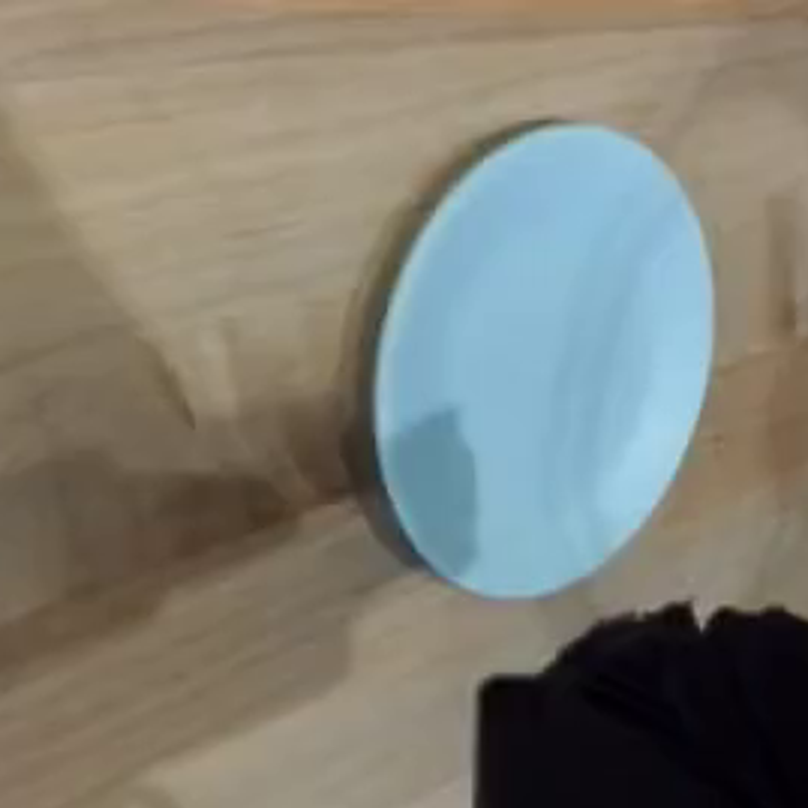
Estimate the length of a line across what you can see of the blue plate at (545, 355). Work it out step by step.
Actual size: about 11.5 cm
Opposite edges: (512, 600), (555, 121)
Apparent size = sqrt((555 - 512)^2 + (600 - 121)^2) = 481 px
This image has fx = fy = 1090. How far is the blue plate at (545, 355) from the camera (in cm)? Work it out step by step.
Depth = focal length * actual size / apparent size = 1090 * 11.5 / 481 = 26.1 cm
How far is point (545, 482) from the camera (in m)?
0.28
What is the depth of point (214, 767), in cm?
24.4
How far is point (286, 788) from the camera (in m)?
0.26
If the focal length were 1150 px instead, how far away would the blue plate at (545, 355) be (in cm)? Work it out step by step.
Depth = focal length * actual size / apparent size = 1150 * 11.5 / 481 = 27.5 cm
